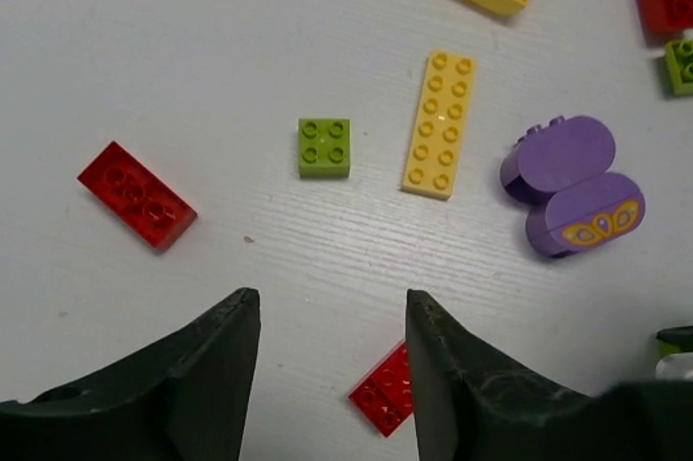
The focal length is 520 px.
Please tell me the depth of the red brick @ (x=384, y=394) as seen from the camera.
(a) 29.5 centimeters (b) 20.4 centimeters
(a)
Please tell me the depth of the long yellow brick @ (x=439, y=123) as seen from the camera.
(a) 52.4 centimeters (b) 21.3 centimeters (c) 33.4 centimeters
(c)
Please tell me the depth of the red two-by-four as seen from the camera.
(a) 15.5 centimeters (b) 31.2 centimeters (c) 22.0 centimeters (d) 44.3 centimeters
(b)
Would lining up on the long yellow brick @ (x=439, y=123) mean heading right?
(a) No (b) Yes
(b)
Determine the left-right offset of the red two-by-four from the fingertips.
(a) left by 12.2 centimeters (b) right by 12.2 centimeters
(a)
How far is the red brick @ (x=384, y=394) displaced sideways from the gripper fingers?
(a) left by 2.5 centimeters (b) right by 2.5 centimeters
(b)
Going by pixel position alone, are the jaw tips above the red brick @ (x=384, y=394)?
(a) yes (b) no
(a)
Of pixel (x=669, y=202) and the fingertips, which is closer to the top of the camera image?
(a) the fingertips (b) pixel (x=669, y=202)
(b)
